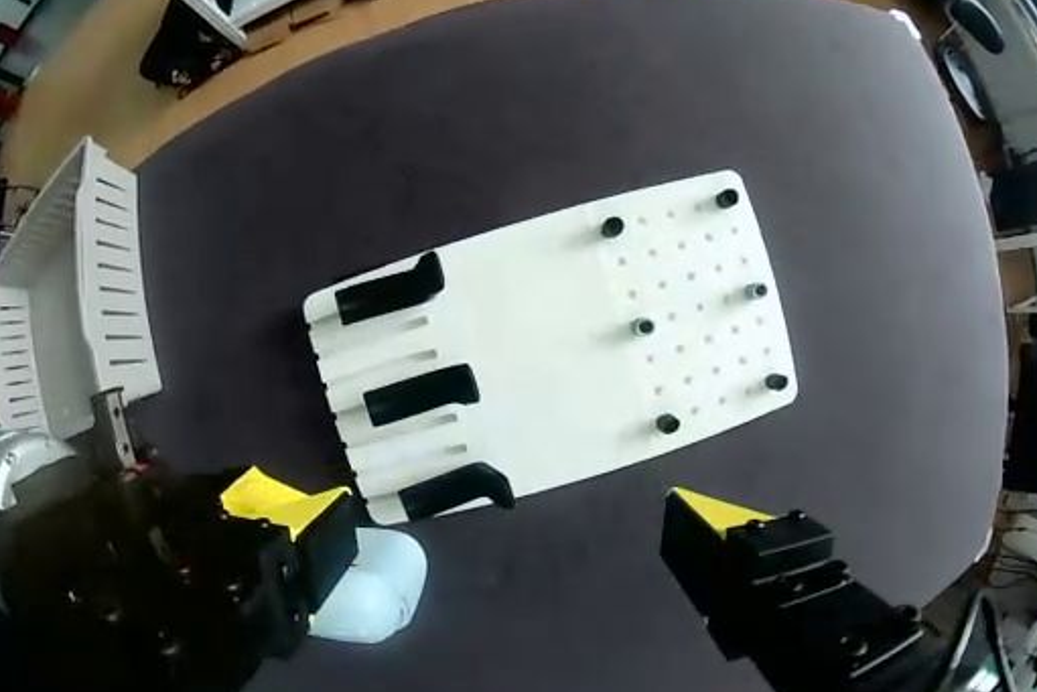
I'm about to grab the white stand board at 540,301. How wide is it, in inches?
Around 6.3 in
